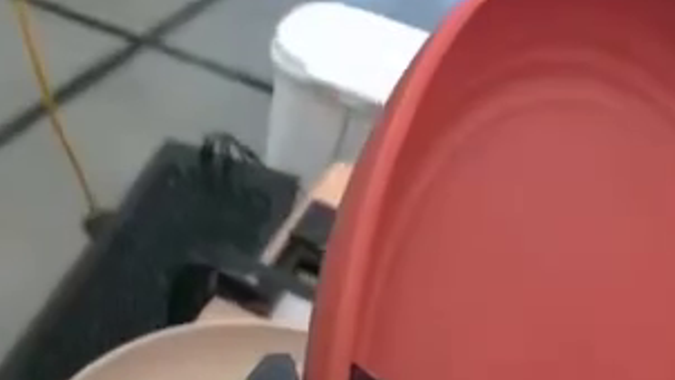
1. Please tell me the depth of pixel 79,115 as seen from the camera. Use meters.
2.160 meters
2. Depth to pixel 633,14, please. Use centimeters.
17.8 centimeters
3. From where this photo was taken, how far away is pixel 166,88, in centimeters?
238.9 centimeters
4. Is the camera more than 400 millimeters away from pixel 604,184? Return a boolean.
false
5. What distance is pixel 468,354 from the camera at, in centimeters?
14.4 centimeters
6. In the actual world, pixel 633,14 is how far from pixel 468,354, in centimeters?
8.9 centimeters
